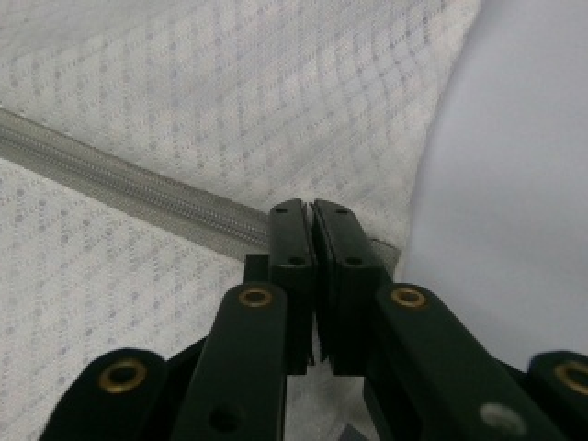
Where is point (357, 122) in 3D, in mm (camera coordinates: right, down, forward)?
(19, -30, 122)

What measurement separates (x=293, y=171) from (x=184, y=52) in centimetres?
6.2

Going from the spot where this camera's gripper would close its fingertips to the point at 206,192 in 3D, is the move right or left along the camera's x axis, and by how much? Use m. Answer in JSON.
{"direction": "left", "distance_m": 0.030}

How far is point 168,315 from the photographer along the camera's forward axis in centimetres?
10.7

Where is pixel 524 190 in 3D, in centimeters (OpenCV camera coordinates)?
(6.4, -0.8, 11.4)

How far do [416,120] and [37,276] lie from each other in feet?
0.401

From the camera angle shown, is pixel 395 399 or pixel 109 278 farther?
pixel 109 278

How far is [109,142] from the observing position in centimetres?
13.2

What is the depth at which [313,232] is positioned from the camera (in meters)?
0.092

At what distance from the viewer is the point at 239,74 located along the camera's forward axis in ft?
0.442

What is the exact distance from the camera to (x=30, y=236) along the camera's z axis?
0.121 metres

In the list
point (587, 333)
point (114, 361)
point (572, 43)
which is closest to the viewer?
point (114, 361)

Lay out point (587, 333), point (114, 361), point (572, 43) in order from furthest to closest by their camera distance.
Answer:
point (572, 43)
point (587, 333)
point (114, 361)

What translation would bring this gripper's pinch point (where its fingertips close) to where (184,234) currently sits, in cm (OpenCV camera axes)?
(-3.6, -0.2, 0.6)

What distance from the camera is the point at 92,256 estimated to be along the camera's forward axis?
117 mm

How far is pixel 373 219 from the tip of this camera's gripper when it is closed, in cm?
2.1

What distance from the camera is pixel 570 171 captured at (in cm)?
11.5

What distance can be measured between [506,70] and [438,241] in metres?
0.064

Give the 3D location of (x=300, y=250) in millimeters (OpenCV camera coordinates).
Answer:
(1, 6, 77)

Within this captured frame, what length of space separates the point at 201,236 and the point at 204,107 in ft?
0.146

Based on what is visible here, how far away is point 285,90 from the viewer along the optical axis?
12.9 cm

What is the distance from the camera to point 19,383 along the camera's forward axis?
10.3 centimetres

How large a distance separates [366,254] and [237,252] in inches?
1.58

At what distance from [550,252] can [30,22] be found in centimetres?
20.4

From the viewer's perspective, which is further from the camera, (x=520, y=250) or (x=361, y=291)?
(x=520, y=250)

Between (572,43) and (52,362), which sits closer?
(52,362)

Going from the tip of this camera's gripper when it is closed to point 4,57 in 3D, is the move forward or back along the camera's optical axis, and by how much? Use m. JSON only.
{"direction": "forward", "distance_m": 0.033}
